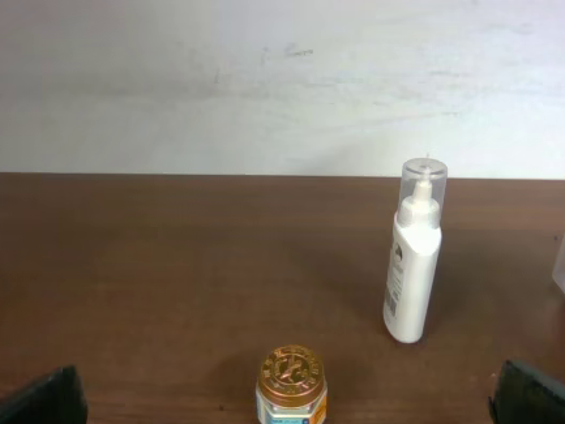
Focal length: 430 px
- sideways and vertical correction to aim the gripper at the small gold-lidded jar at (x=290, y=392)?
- 3 mm to the left and 118 mm down in the gripper's frame.
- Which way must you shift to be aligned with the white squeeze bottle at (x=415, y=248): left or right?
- Should be right.
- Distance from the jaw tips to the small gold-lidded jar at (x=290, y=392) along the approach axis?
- Something like 111 mm.
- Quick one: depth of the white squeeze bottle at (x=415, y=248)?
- It's roughly 295 mm from the lens.
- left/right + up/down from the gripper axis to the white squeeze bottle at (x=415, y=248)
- To center the white squeeze bottle at (x=415, y=248) on the tool axis, the gripper moves 83 mm to the right and 65 mm down.
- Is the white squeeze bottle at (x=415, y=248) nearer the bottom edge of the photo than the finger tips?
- No.
